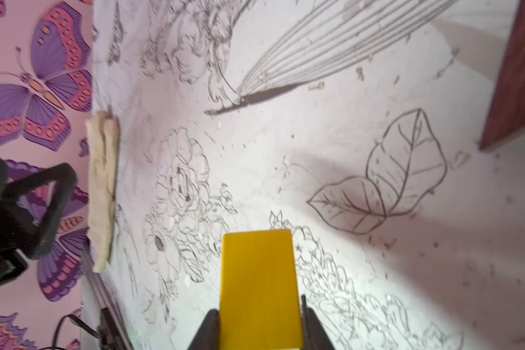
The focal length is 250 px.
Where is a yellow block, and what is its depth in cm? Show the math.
Pixel: (259, 311)
Edge pixels: (220, 293), (297, 288)
Size in the image = sqrt((297 - 220)^2 + (293 - 288)^2) = 77 px
Physical size ≈ 2.9 cm
Depth = focal length * physical size / size in the image = 250 * 2.9 / 77 = 9.4 cm
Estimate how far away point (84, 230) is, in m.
0.60
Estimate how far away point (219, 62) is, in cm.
19.2
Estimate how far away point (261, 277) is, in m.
0.10
